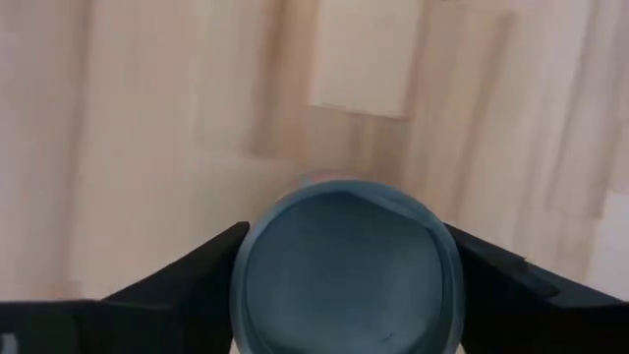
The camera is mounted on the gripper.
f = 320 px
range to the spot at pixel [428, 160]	0.139 metres.
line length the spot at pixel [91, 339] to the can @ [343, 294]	0.066 metres.
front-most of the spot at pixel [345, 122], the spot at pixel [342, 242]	The spot at pixel [342, 242].
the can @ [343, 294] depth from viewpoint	0.093 metres.
